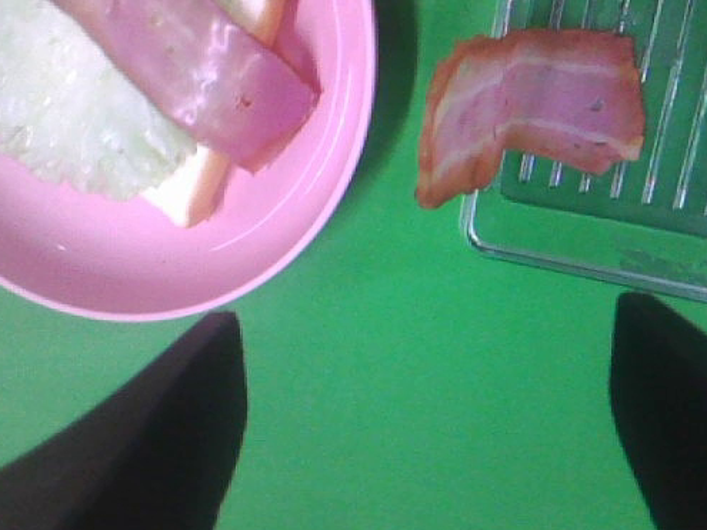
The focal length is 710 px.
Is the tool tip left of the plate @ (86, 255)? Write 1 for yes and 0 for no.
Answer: 0
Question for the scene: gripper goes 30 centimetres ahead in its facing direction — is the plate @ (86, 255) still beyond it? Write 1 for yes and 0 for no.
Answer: 0
